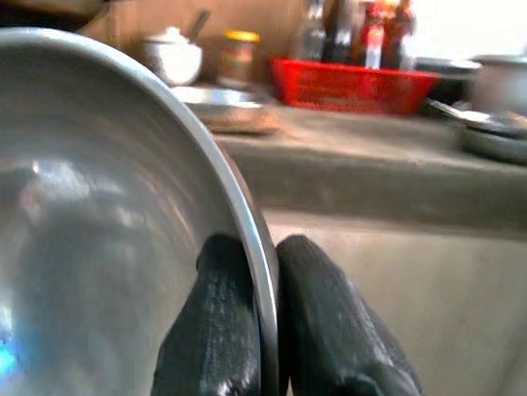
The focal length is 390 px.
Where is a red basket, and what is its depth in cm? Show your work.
Location: (310, 85)
Edge pixels: (275, 81), (425, 96)
Span in pixels = sqrt((425 - 275)^2 + (96 - 81)^2) = 151 px
Physical span ≈ 30.4 cm
Distance from the camera = focal length * physical span / span in pixels = 390 * 30.4 / 151 = 78.5 cm
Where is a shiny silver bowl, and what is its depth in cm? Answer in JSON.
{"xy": [76, 188], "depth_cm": 12.8}
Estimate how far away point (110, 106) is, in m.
0.108
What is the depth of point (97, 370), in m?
0.121
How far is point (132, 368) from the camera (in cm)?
11.7
